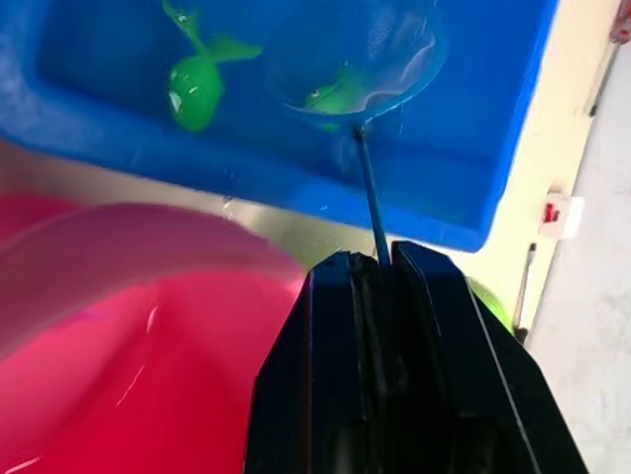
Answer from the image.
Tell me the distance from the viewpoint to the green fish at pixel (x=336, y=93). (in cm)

17.3

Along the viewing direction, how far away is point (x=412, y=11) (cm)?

17.9

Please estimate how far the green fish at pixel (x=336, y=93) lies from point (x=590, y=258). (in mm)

489

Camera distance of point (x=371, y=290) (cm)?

7.6

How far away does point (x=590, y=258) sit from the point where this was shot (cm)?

54.4

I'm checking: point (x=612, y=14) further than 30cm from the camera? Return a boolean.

True

